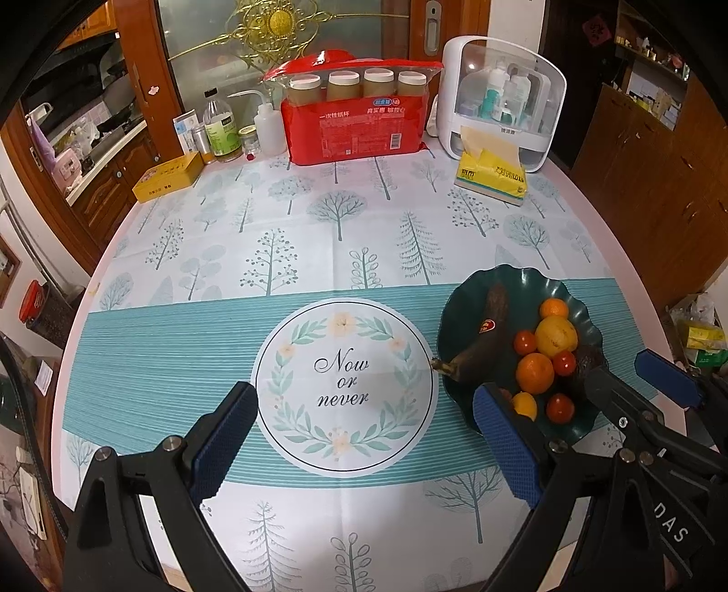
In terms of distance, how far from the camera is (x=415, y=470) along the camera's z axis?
0.782ft

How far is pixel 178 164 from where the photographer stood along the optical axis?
504mm

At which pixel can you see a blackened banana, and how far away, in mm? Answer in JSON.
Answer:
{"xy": [489, 333], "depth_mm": 272}

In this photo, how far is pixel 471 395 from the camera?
26.0 centimetres

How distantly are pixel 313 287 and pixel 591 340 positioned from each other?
381mm

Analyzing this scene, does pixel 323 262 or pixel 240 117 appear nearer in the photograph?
pixel 323 262

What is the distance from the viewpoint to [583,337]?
285mm

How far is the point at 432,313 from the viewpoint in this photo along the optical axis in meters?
0.330

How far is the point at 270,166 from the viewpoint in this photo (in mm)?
526

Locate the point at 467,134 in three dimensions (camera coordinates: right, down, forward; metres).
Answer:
(0.200, -0.331, 0.429)

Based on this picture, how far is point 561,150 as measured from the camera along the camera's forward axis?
1.936 metres

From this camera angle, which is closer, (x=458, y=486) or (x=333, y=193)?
(x=458, y=486)

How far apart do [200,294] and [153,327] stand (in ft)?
0.304

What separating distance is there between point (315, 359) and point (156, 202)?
1.892ft

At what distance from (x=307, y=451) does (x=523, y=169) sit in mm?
592

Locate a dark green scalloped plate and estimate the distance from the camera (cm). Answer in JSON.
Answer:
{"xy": [528, 278], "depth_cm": 32.9}

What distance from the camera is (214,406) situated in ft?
0.891

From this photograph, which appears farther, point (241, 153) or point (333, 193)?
point (241, 153)

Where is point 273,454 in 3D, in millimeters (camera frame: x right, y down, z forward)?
(-90, 148, 248)
